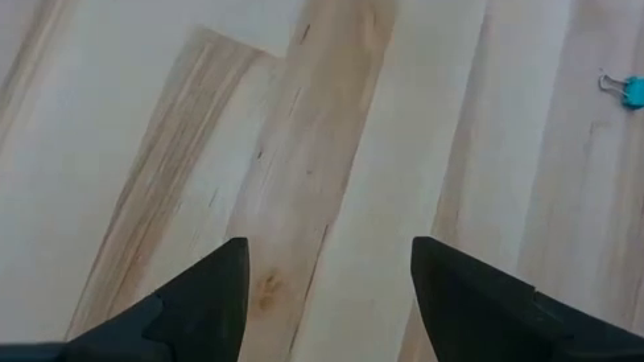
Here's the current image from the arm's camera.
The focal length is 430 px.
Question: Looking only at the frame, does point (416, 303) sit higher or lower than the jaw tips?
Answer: Point (416, 303) is lower in the frame.

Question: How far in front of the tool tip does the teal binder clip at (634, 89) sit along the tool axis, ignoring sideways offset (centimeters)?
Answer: 12.9 centimeters or so.

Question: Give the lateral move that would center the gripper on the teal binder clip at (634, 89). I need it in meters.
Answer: Something like 0.169 meters to the right.

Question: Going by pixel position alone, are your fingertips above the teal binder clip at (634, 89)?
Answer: No.

